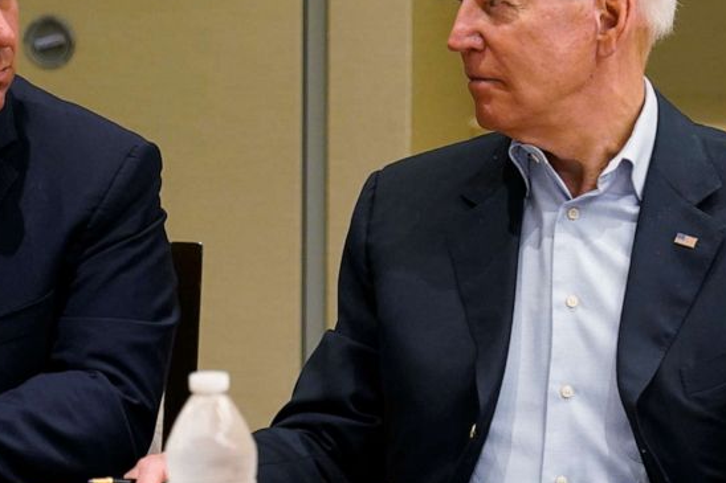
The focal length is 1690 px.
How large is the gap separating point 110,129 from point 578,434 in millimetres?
761

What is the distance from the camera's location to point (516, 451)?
1.93 m

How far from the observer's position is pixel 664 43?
3.90 meters

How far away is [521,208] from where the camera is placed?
2018 millimetres

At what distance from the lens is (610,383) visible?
1909 mm

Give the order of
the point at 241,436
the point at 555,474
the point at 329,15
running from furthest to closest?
the point at 329,15
the point at 555,474
the point at 241,436

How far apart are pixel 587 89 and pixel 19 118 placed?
749 mm

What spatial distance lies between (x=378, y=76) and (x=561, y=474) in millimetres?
1315

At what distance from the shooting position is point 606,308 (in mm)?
1935

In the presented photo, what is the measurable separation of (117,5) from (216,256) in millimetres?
514

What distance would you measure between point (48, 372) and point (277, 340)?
1.12 metres

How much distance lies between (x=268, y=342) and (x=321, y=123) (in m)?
0.43

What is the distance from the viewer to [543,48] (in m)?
2.00

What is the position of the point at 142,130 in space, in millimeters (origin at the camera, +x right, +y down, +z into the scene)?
(-422, -213, 3218)

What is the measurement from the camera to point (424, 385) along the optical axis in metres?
1.96

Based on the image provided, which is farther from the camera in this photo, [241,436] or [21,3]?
[21,3]

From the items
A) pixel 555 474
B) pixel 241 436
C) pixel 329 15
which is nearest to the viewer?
pixel 241 436

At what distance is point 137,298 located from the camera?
2128 mm

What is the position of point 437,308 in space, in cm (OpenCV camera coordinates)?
(9, 8, 199)

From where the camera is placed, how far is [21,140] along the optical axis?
2184mm

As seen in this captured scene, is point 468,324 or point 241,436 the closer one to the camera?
point 241,436

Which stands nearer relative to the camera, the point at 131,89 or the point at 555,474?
the point at 555,474

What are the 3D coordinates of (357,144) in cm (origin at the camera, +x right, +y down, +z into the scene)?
(-1, -18, 311)
